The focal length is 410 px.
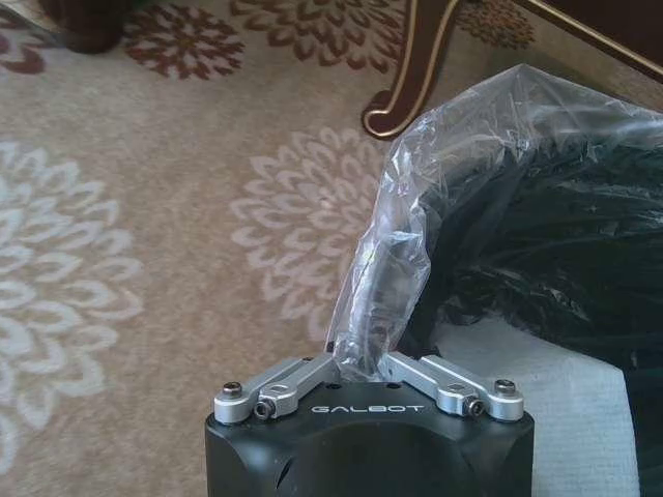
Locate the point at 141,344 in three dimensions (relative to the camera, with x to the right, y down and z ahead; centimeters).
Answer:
(-23.0, 10.7, 48.4)

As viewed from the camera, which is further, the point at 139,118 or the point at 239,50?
the point at 239,50

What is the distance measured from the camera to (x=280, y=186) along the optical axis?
65.0 cm

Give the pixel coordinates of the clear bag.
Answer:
(466, 144)

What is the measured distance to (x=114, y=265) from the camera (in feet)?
1.703

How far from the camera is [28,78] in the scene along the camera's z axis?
24.36 inches

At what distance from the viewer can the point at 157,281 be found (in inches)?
20.67

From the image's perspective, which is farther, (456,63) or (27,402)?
(456,63)

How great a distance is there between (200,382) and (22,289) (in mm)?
238

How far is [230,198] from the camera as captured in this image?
0.614m

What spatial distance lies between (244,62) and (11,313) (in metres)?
0.565

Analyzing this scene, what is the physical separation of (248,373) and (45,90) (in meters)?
0.533

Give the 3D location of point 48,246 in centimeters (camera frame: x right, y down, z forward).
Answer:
(-36.0, -1.0, 50.8)

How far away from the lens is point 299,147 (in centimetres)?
70.2

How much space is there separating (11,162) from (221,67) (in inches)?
14.62

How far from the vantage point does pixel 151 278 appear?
1.723 ft

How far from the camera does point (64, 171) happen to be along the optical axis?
563mm

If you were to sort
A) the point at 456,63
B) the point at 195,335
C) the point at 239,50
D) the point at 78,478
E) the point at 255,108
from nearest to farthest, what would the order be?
the point at 78,478, the point at 195,335, the point at 255,108, the point at 239,50, the point at 456,63
